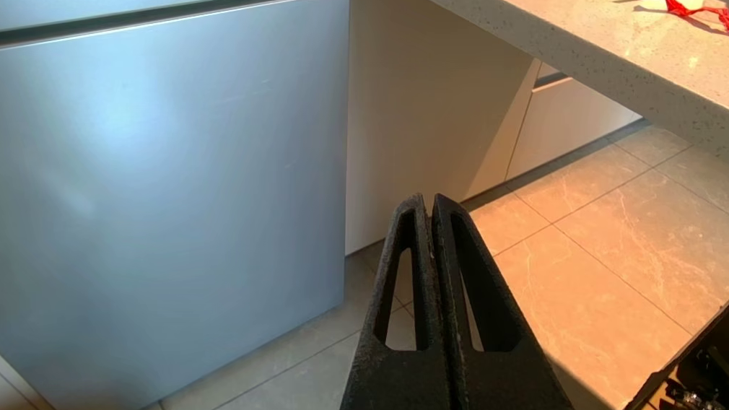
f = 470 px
Prompt: How far off is the beige tiled floor at (597, 267) from whoever took this picture?
A: 1.3 m B: 2.8 m
Response: A

Prompt: The point at (53, 245) and the point at (624, 198): which is further from the camera?
A: the point at (624, 198) B: the point at (53, 245)
Response: A

Prompt: Which object has the greater depth, the point at (631, 210) or the point at (137, 53)?
A: the point at (631, 210) B: the point at (137, 53)
Response: A

Prompt: So how far is the point at (223, 347) from the beige tiled floor at (597, 267)?
A: 0.7 m B: 1.0 m
Response: B

Prompt: Find the distance between the point at (440, 151) and the camera.
A: 0.8 m B: 1.2 m
Response: B

Prompt: Depth-wise, the point at (223, 347) or the point at (585, 235): which comes first?
A: the point at (585, 235) B: the point at (223, 347)
Response: B

